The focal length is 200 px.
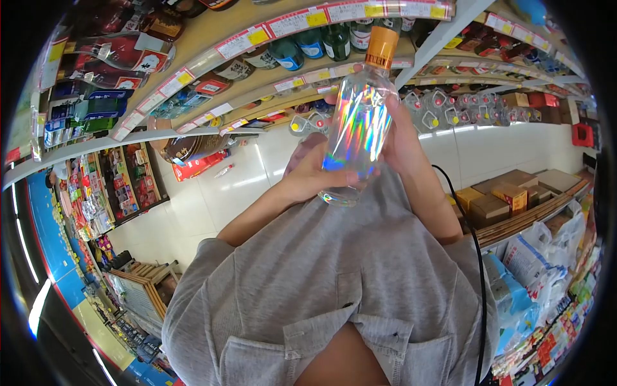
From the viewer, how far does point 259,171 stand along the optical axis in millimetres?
1735

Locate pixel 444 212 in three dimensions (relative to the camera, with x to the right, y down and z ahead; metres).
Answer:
(0.239, 0.026, 0.285)

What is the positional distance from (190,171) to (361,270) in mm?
1634

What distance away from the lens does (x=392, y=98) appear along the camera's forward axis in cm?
18.3

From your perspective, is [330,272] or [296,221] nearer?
[330,272]

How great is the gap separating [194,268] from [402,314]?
28.8cm

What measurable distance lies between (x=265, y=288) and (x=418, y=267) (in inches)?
7.03

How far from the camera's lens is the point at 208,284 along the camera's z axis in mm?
191

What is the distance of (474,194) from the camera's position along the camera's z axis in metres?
1.120

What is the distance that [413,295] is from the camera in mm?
174

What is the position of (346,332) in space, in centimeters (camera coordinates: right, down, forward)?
(3.8, 12.6, 15.4)

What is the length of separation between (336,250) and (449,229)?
22.9 centimetres

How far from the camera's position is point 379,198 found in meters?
0.338

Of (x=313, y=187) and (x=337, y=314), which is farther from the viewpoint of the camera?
(x=313, y=187)

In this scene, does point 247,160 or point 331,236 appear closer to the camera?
point 331,236

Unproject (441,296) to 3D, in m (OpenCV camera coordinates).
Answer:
(0.151, 0.111, 0.165)

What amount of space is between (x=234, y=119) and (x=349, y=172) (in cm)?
83.2

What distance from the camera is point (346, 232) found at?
277 mm

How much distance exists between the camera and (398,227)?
268mm

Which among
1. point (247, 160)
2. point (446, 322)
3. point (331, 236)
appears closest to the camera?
point (446, 322)

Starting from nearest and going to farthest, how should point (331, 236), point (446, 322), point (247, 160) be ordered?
point (446, 322)
point (331, 236)
point (247, 160)

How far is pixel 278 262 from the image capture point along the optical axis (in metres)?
0.226

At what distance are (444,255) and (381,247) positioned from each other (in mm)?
103
